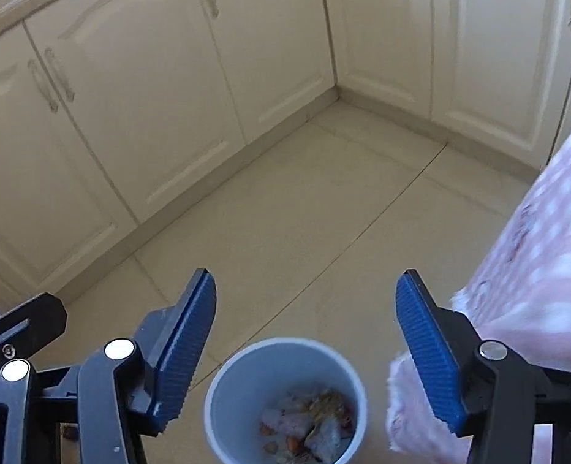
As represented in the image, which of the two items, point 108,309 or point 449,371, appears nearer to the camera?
point 449,371

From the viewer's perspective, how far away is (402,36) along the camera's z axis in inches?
38.46

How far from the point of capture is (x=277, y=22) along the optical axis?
1.024 metres

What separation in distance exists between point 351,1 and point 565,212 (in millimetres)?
1078

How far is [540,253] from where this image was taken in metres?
0.229

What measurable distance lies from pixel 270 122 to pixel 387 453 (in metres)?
1.044

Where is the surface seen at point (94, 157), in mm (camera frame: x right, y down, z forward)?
(-497, -177, 876)

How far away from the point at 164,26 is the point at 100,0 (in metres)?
0.188

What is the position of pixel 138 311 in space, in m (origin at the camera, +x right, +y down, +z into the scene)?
(-0.418, 0.235, 1.008)

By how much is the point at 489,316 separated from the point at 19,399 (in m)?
0.356

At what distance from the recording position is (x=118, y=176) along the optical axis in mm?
958

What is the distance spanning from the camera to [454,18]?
79.9 centimetres

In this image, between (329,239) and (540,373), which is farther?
(329,239)

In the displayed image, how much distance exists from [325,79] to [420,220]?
0.653 metres

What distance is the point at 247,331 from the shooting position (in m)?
0.914

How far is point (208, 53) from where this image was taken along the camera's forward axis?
3.062ft

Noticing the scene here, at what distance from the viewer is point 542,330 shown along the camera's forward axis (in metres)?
0.128

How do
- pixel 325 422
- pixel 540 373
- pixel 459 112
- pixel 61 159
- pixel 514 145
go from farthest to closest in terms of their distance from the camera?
pixel 459 112, pixel 514 145, pixel 61 159, pixel 325 422, pixel 540 373

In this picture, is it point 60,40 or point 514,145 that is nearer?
point 60,40

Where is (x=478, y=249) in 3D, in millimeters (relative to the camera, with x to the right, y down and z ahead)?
(504, 59, 904)

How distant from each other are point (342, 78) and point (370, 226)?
2.050 feet

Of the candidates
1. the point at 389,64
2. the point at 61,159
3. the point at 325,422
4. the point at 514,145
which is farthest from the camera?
the point at 389,64

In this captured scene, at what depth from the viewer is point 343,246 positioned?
1012mm
